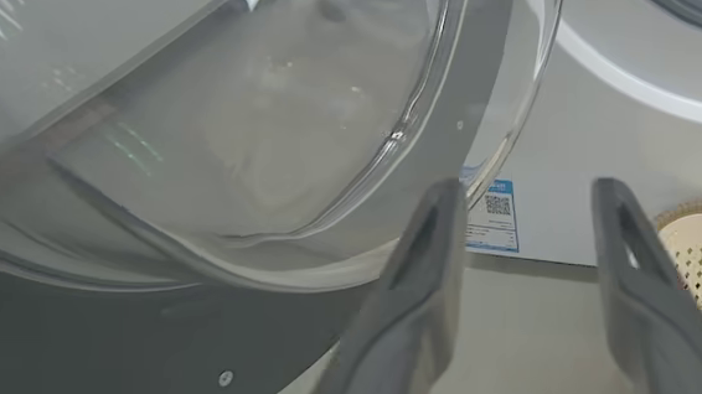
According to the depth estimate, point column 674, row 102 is forty-six centimetres from the camera.
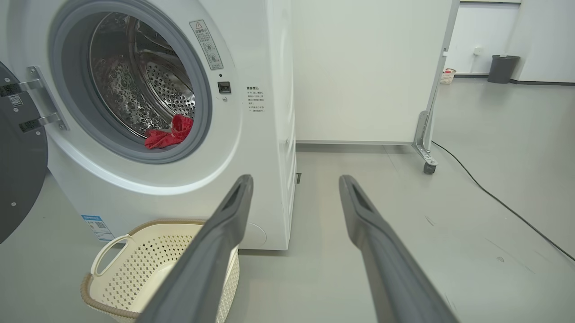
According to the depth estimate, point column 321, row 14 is eighty-two centimetres from the camera.
